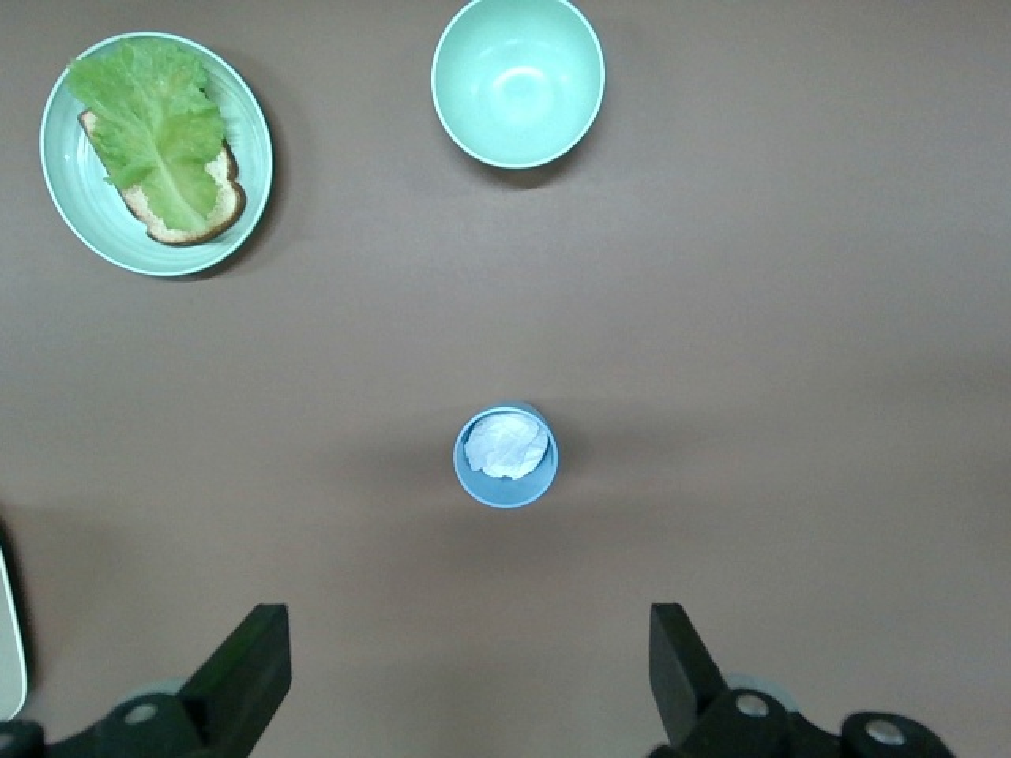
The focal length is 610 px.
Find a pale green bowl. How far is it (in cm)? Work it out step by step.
Position in the image: (520, 78)
Edge pixels: (432, 84), (604, 84)
Span in the image = 604 - 432 = 172 px
Actual span ≈ 13.7 cm
Depth = focal length · actual span / span in the image = 610 · 13.7 / 172 = 48.6 cm
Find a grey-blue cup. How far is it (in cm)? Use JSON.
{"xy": [507, 457], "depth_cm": 52.9}
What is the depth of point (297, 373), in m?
0.566
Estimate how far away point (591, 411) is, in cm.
56.1
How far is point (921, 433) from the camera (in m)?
0.553
